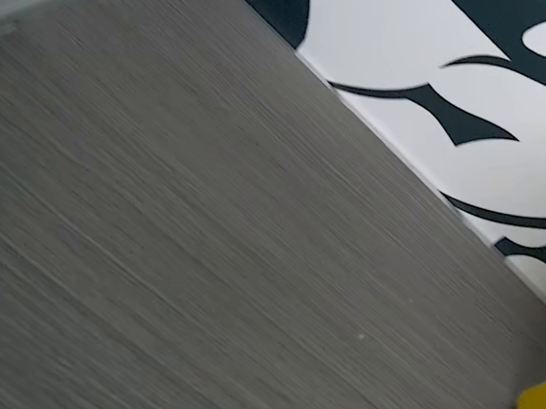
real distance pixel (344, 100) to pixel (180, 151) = 183 mm
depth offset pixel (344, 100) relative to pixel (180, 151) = 123 mm
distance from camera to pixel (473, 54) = 417 mm
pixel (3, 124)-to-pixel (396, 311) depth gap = 55 mm
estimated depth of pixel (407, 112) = 477 mm
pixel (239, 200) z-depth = 382 mm
